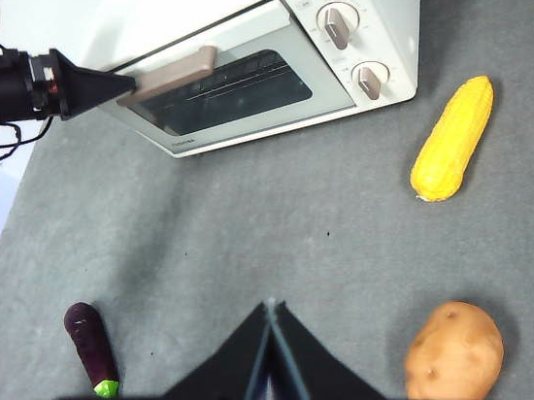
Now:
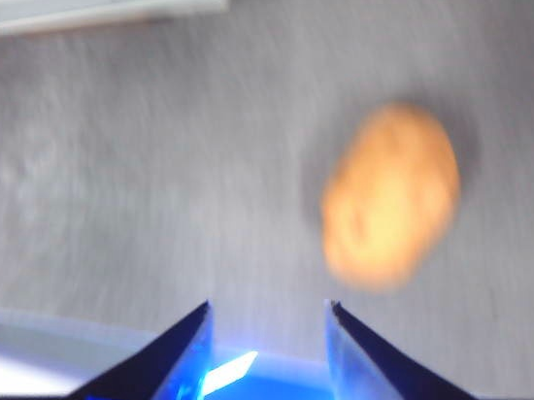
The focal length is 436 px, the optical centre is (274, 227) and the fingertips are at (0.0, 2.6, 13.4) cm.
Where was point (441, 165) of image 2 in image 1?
[491, 340]
